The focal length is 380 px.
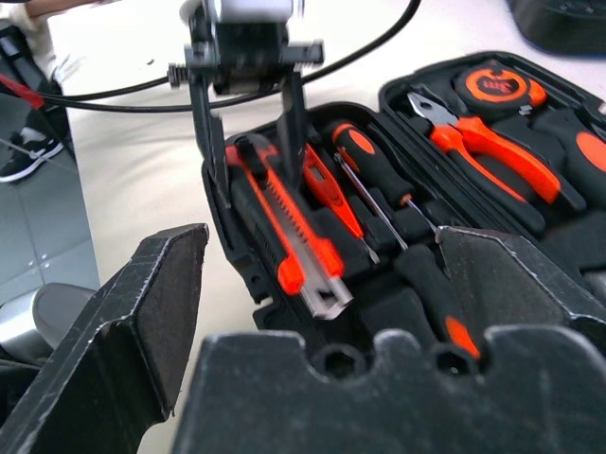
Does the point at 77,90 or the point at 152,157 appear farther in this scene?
the point at 77,90

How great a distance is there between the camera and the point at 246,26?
19.3 cm

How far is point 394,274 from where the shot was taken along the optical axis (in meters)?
0.22

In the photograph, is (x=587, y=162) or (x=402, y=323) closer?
(x=402, y=323)

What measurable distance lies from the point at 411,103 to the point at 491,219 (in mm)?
124

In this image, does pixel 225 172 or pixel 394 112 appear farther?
pixel 394 112

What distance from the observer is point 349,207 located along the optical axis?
24.2 centimetres

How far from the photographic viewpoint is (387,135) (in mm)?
275

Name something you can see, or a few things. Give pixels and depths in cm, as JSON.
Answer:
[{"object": "slim orange tester screwdriver", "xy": [326, 189], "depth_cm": 25.0}, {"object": "black-and-orange-handled screwdriver", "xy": [364, 156], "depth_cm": 26.4}, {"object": "knife", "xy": [285, 231], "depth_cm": 19.9}]

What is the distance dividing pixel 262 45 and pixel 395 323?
0.532 feet

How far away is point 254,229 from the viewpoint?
8.62 inches

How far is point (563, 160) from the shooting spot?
24.8 centimetres

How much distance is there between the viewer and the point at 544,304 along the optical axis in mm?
62

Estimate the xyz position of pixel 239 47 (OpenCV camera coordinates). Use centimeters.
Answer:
(-3.2, -9.2, 19.6)

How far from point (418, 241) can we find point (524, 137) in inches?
4.61

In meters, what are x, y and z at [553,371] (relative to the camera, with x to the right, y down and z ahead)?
(0.031, 0.018, 0.046)

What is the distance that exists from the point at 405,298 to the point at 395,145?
0.12 m

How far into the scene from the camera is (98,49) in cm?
44.4
